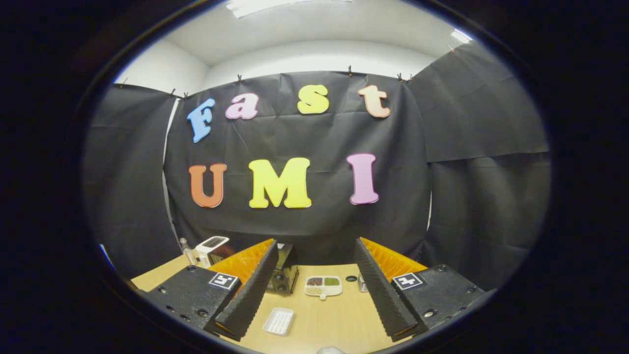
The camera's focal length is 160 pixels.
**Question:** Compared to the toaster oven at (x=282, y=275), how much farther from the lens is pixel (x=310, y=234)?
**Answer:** That's about 37.5 cm.

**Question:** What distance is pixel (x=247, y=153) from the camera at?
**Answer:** Its depth is about 85.2 cm.

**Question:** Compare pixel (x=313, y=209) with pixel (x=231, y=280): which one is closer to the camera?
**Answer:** Pixel (x=231, y=280).

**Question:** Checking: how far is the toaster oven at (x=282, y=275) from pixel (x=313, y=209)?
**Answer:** Looks like 45.2 cm.

